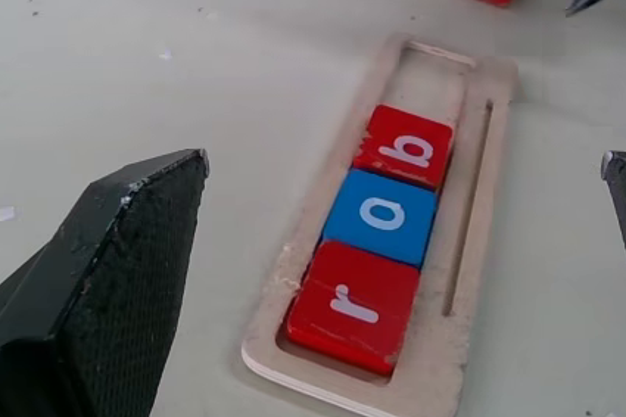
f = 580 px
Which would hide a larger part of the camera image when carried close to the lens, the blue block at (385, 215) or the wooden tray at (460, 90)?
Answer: The wooden tray.
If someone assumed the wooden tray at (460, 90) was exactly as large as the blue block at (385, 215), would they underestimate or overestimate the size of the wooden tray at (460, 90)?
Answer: Underestimate.
